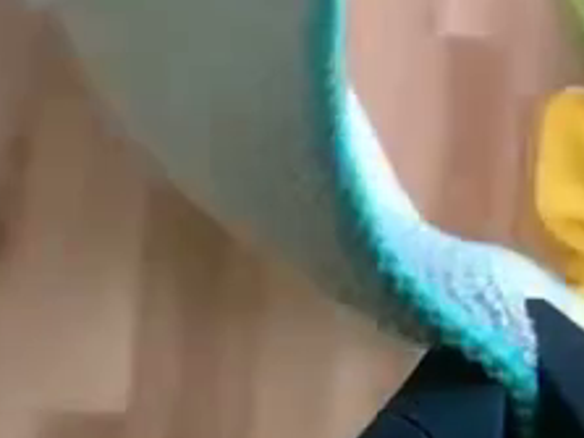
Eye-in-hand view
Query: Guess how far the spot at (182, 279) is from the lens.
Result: 35.9 cm
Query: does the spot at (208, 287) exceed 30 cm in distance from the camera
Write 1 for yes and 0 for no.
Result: 1
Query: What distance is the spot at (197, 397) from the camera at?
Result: 36.1 cm
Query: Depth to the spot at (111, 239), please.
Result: 35.0 cm
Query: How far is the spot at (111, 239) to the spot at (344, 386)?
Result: 12.0 cm
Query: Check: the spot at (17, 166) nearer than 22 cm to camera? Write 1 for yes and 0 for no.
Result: 0
